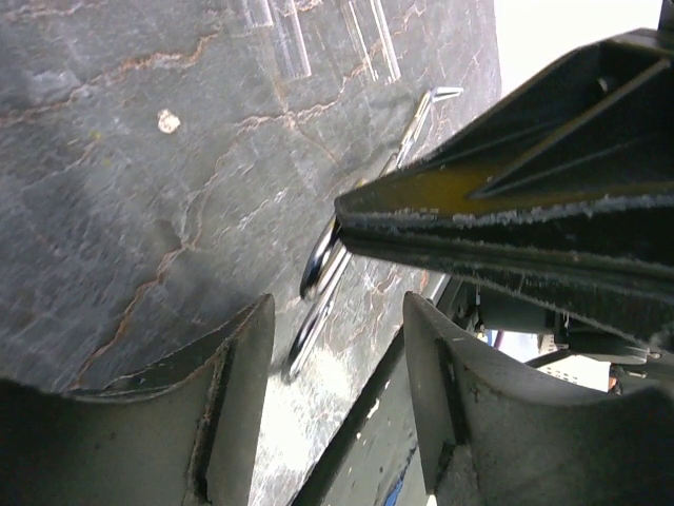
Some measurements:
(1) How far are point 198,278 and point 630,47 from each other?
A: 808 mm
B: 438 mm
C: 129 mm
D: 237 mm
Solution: C
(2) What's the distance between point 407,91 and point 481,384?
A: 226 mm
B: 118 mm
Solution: A
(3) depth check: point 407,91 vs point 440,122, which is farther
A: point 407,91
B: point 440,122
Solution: B
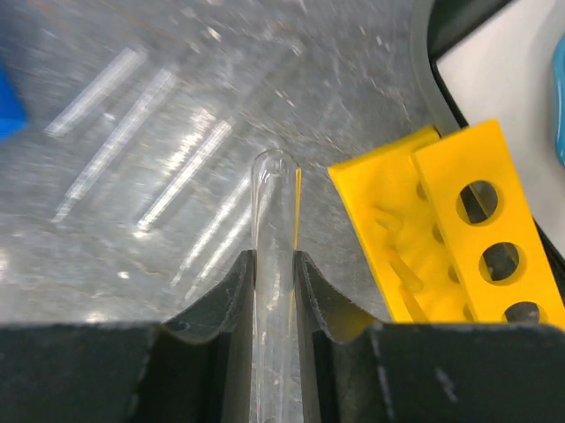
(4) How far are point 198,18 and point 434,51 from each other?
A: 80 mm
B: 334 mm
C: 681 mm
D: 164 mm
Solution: D
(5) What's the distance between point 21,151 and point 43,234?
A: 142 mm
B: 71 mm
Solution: B
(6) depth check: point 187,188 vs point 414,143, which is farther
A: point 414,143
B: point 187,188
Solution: B
